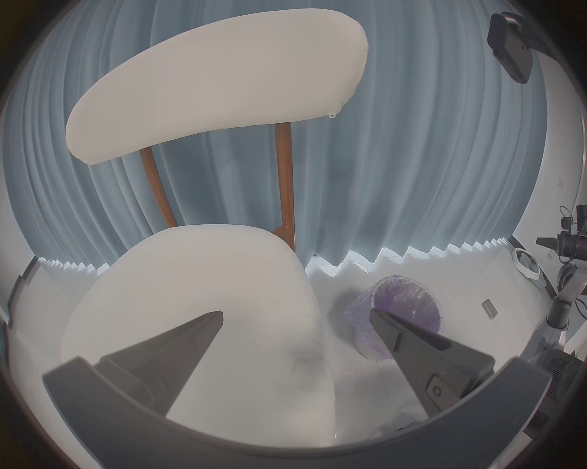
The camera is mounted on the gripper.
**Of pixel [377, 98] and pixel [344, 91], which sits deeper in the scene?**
Probably pixel [377, 98].

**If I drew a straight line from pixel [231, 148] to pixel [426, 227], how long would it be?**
My estimate is 105.1 cm.

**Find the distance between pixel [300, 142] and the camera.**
41.3 cm from the camera.

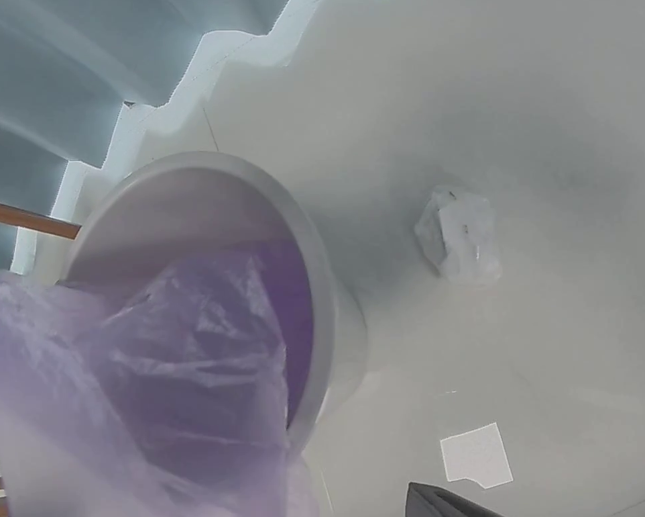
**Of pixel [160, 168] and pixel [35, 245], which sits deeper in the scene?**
Probably pixel [35, 245].

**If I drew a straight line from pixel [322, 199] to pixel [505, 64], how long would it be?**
My estimate is 29.8 cm.

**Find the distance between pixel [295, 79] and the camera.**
50.9 cm from the camera.

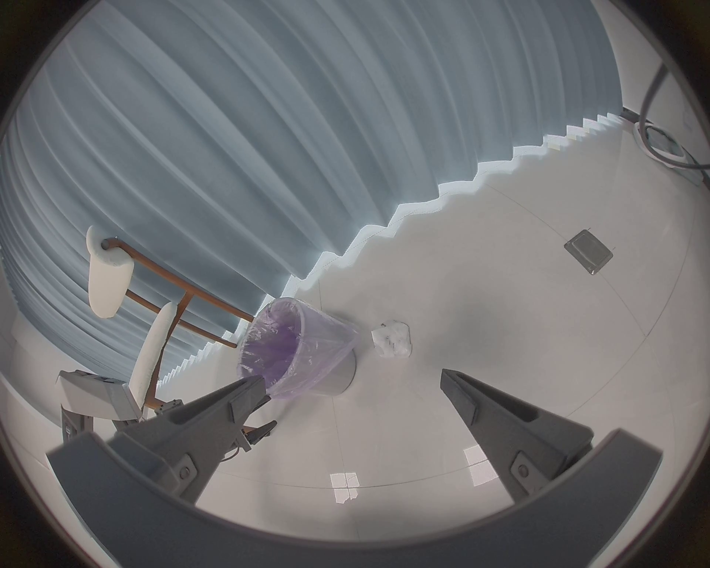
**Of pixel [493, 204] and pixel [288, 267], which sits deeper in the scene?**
Probably pixel [288, 267].

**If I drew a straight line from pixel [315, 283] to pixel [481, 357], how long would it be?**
My estimate is 67.3 cm.

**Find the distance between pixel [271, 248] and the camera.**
69.2 cm from the camera.

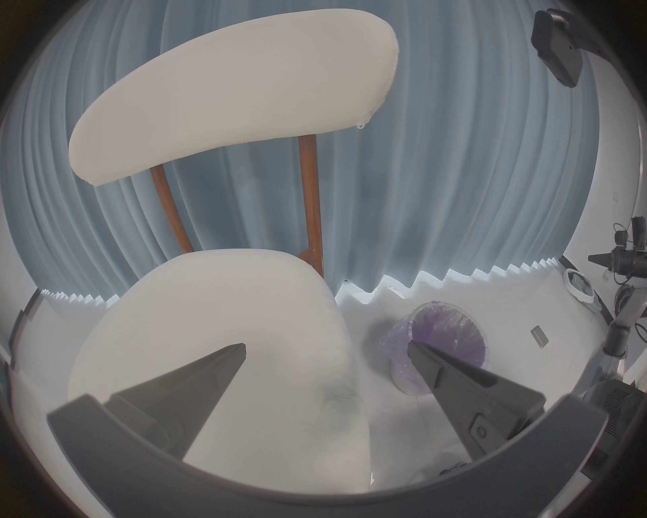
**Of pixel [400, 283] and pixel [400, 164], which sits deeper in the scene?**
Probably pixel [400, 283].

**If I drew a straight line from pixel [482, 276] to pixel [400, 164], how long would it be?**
My estimate is 89.4 cm.

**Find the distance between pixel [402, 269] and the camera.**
74.6 cm from the camera.

